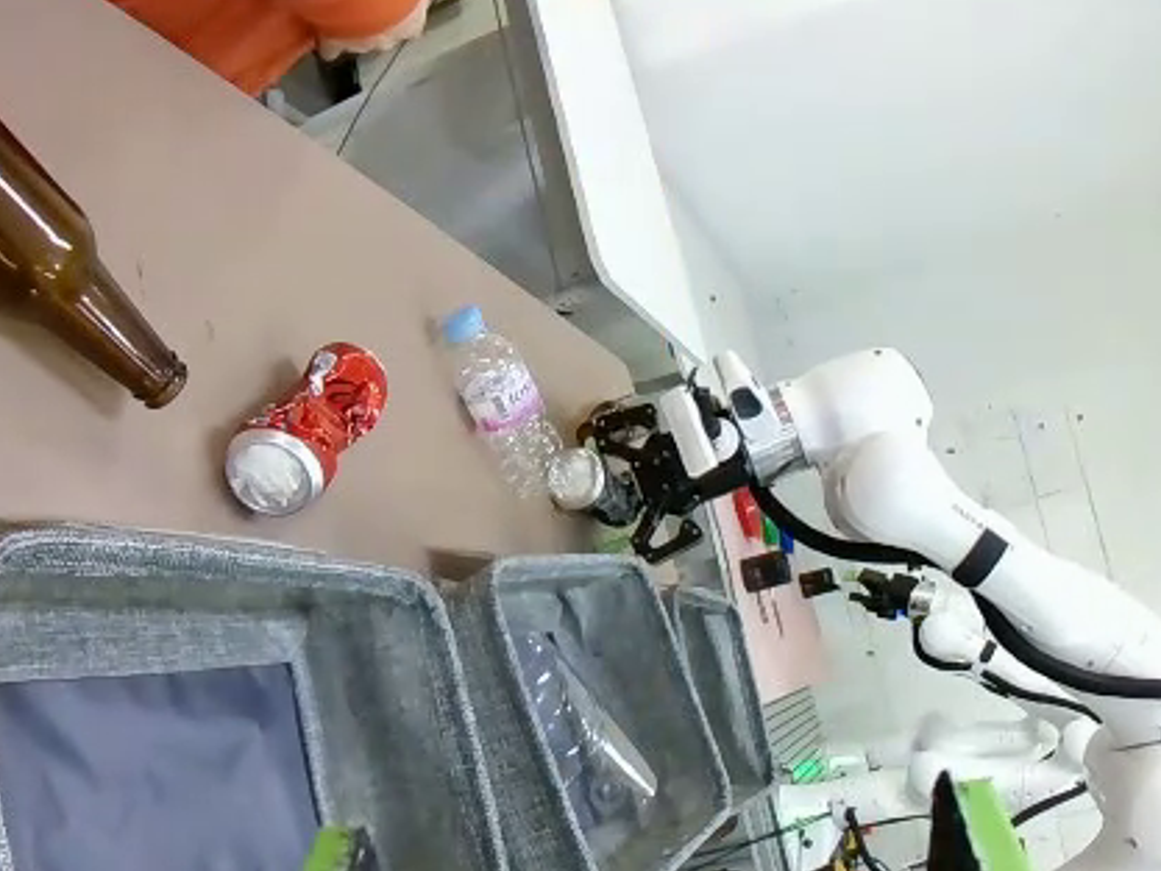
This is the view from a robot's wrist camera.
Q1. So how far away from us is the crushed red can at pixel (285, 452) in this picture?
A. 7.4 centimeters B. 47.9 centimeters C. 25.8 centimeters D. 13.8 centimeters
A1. B

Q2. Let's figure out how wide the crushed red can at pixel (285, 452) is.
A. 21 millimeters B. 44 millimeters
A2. B

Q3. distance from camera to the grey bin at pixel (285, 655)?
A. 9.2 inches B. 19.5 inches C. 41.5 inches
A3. B

